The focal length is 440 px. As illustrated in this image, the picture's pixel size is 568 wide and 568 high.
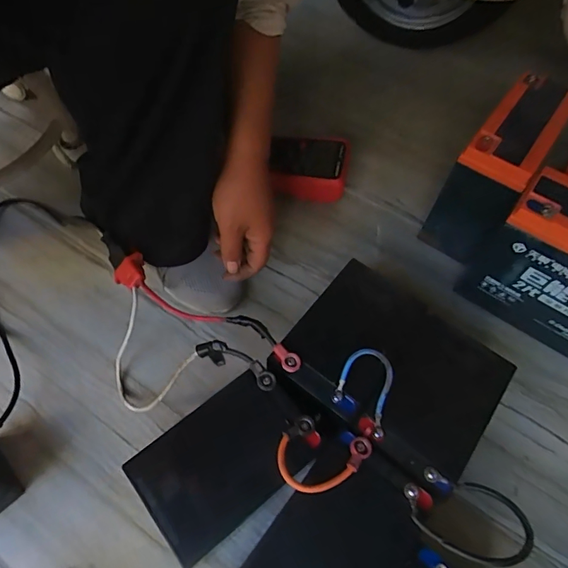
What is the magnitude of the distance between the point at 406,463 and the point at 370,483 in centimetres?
3.9

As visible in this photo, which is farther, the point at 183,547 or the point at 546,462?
the point at 546,462

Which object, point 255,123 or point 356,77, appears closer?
point 255,123

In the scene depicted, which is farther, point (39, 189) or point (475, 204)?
point (39, 189)

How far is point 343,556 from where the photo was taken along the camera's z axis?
13.39 inches

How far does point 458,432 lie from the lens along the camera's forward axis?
388 millimetres

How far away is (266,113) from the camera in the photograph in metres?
0.409

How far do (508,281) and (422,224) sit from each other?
0.490 feet

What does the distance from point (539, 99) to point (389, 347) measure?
368mm

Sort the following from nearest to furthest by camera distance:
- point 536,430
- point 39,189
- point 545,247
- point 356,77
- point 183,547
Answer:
point 183,547, point 545,247, point 536,430, point 39,189, point 356,77

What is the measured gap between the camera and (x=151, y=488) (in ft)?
1.171

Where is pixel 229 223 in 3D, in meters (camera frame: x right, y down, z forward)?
(-0.054, -0.060, 0.430)

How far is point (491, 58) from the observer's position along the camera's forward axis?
76.4cm

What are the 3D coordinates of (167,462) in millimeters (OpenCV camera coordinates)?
(-99, 151, 368)

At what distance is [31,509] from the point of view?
43.0 centimetres

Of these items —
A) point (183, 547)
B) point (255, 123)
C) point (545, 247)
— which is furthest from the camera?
point (545, 247)

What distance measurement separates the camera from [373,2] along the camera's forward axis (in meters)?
0.769

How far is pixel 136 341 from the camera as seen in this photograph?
516 millimetres

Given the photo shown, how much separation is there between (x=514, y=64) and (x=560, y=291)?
43.4 cm

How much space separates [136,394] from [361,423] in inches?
10.07

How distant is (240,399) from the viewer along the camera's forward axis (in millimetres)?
396

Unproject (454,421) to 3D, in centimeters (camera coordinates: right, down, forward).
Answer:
(15.3, 12.3, 39.2)

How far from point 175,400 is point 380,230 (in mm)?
367
